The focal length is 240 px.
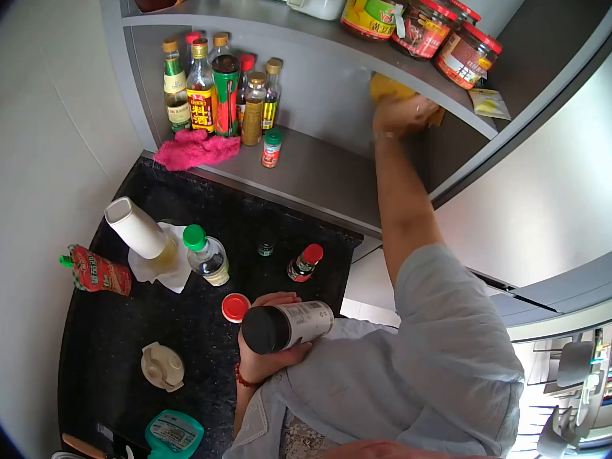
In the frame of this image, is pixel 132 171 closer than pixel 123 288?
No

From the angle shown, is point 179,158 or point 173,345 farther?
point 179,158

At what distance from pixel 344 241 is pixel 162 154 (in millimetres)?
491

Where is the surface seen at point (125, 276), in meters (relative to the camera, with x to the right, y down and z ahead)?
(-0.409, 0.109, 0.433)

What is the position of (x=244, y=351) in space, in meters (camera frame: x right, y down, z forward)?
(-0.082, 0.162, 0.289)

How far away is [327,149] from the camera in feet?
2.022

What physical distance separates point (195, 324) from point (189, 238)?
0.903ft

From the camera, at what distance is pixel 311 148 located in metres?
0.604

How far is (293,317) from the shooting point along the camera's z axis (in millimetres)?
265

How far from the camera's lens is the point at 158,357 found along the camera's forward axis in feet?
1.135

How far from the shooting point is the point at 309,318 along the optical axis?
287 mm

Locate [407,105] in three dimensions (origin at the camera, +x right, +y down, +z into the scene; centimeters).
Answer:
(19.9, -24.4, 40.5)

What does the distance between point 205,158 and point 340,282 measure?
42.3 centimetres

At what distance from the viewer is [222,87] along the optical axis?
375 mm

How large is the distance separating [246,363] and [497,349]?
0.971 ft

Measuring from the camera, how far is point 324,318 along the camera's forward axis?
311 millimetres

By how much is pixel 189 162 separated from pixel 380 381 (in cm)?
54.6

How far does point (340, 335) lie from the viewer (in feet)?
1.338

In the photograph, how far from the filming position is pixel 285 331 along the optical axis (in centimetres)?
24.7

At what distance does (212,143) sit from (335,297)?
456 mm
